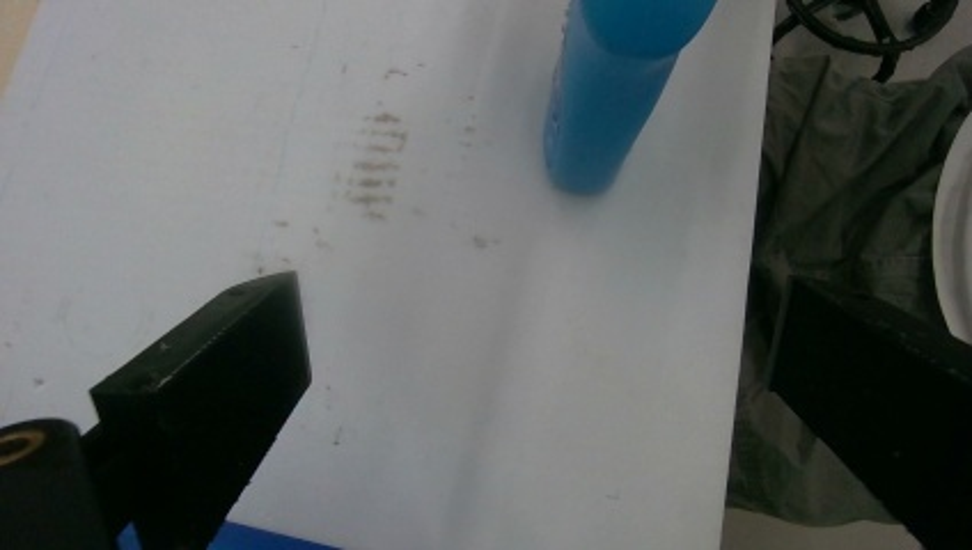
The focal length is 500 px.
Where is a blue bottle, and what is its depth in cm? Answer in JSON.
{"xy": [626, 35], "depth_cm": 17.0}
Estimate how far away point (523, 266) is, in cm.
30.2
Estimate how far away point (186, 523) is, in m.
0.063
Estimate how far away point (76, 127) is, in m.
0.331
